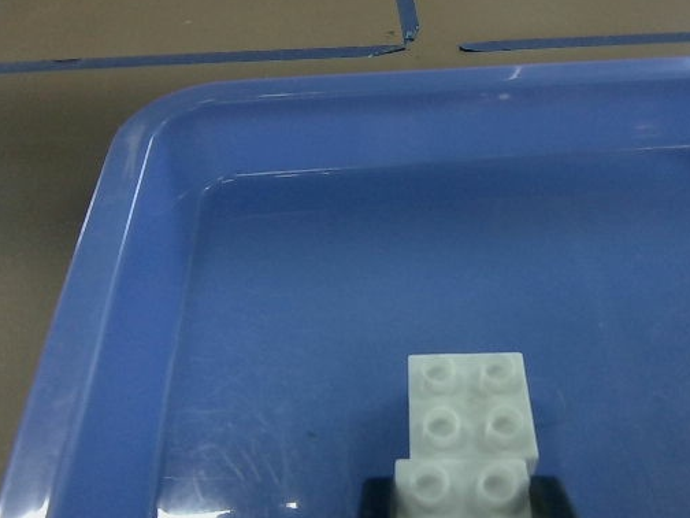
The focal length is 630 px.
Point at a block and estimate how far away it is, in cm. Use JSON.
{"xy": [468, 398], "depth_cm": 16.5}
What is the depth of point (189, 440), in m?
0.182
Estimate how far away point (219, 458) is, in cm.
17.8
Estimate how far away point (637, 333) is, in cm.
20.7
